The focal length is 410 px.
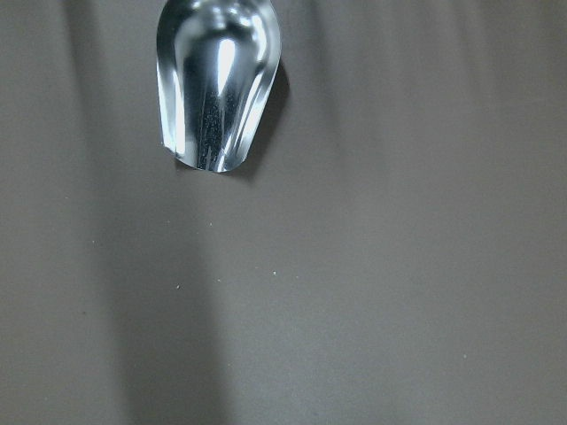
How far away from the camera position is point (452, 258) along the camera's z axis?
1.150 ft

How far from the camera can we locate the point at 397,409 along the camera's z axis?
35.1 centimetres

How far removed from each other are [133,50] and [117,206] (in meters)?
0.13

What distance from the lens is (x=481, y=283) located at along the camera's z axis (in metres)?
0.35

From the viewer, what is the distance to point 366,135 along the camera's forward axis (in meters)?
0.35

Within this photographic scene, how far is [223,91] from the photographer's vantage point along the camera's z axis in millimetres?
327

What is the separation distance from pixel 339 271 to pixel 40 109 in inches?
11.46

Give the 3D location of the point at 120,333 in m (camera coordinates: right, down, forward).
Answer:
(-0.140, 0.105, 0.351)

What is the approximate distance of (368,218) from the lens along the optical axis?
13.79 inches

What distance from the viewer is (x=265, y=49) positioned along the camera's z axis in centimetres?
32.1

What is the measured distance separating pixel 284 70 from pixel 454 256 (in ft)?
0.71

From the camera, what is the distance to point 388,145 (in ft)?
1.15

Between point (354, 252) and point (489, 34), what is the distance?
8.65 inches

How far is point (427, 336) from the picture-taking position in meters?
0.35

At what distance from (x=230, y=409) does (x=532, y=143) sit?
0.34m

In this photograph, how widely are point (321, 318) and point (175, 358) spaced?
0.13 m

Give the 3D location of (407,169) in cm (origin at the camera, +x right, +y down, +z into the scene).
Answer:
(10.5, -3.6, 35.0)

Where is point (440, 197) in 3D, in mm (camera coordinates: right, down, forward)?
(133, -11, 350)
